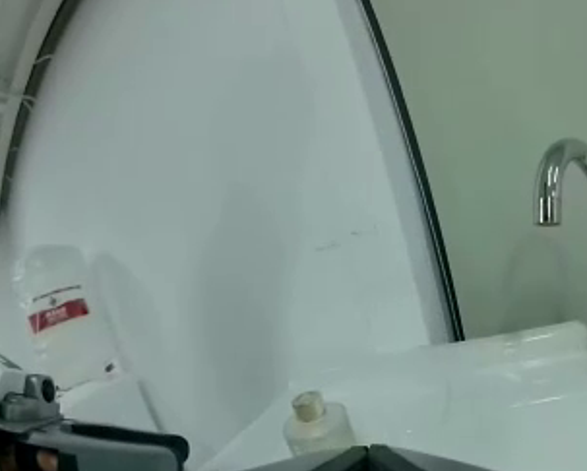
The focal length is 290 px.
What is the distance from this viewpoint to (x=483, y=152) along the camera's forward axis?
1.514ft

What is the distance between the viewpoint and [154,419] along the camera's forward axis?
3.081 feet

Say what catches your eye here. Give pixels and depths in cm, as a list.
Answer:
- bottle (314,423): 23.8 cm

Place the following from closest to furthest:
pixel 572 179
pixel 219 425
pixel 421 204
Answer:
pixel 572 179 < pixel 421 204 < pixel 219 425

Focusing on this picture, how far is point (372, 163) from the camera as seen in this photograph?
0.43 meters

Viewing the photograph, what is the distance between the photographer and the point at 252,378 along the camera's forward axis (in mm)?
609

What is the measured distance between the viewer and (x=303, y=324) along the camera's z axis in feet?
1.71

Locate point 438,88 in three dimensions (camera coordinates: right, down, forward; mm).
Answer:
(260, -296, 509)

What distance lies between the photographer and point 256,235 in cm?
57.5

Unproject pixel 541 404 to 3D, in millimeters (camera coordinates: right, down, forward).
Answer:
(267, 177, 209)

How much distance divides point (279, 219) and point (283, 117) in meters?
0.18

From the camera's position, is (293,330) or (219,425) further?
(219,425)

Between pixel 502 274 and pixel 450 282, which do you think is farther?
pixel 450 282

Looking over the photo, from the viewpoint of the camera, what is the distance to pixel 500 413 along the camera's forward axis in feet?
0.76

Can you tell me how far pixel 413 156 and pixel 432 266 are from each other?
23.1 centimetres

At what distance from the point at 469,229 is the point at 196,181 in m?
0.58

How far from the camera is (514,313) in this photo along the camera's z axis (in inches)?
16.44

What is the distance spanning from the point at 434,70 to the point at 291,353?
0.62 metres
